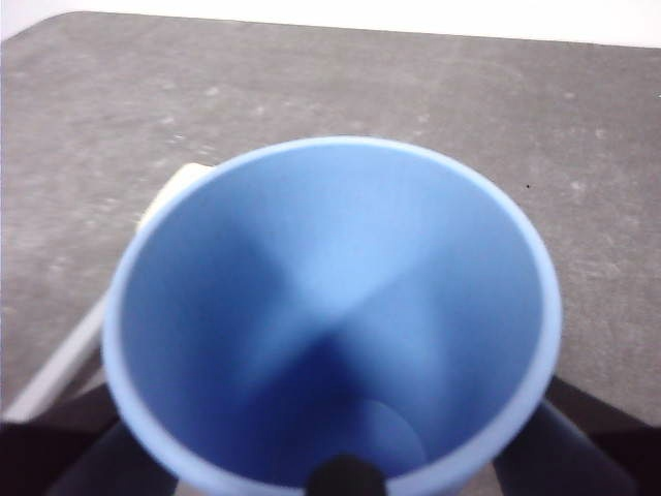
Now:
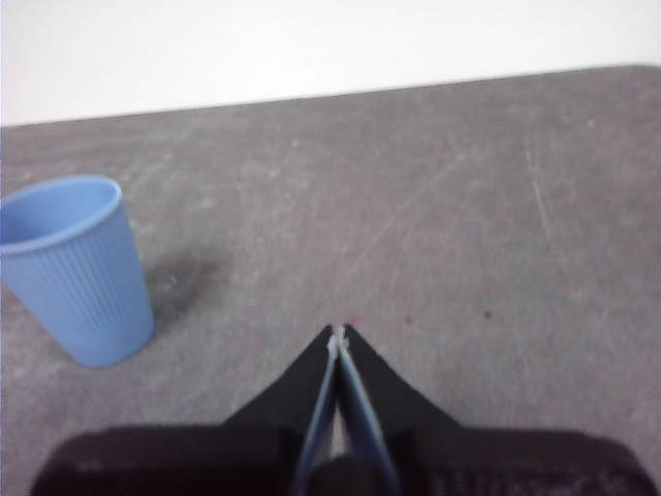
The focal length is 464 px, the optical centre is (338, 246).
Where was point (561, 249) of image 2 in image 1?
out of view
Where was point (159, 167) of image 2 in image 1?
[415, 140]
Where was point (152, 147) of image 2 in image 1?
[400, 100]
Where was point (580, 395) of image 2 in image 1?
out of view
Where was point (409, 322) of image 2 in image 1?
out of view
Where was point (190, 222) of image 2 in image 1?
hidden
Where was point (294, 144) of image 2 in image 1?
[598, 139]
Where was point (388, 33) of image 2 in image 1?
out of view
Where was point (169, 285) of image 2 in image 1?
hidden
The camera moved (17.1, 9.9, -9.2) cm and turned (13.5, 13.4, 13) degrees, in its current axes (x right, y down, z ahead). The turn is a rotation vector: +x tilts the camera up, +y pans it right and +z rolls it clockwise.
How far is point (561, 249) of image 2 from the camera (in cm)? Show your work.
Match in image 1: out of view, so can't triangulate
Depth by eye ≈ 35.2 cm
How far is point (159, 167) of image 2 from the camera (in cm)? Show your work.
Match in image 1: (415, 140)
Lens distortion: small
Without the rotation = (415, 140) rotated by (-13.5, -13.4, -13) degrees = (293, 249)
Shift in x = 293 − 159 = 134 px
Pixels from centre = 293 − 338 = -45 px
Depth = (focal length × move right − pixels from centre × move ahead) ÷ shift = (464 × 17.1 − (-45) × (-9.2)) ÷ 134 = (7934.4 − 414) ÷ 134 = 7520.4 ÷ 134 = 56.1 cm
